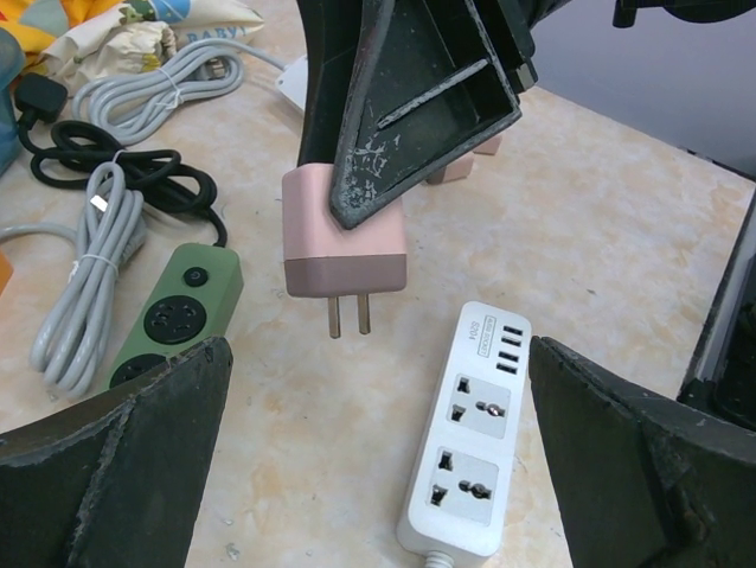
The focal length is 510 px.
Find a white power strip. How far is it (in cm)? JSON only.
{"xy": [459, 490], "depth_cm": 26.4}
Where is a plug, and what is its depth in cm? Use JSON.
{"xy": [343, 262], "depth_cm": 17.4}
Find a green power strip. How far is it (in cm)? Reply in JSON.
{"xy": [186, 313], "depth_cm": 31.5}
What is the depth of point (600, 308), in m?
0.40
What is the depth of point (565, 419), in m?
0.12
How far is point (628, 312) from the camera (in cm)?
40.2
